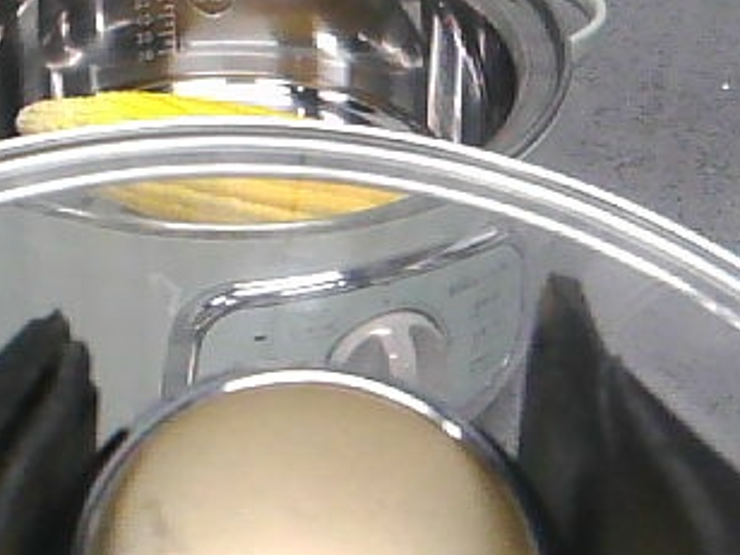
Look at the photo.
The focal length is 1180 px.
I'm trying to figure out how much farther back the point at 339,99 is than the point at 54,198. Any idea? Report lengths in inches. Roughly is fine. Return JSON.
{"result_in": 12}
Give an estimate of the distance between the pot located at 224,140 and the point at 140,80. Report lengths in inches. Roughly is fine. Return JSON.
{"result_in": 13}
Depth estimate for the pot located at 224,140, please. Report lengths in inches. Roughly is fine. Return JSON.
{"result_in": 8}
Could you estimate how far the point at 140,80 is from the camera? Report lengths in inches. Roughly is fine. Return JSON.
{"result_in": 20}
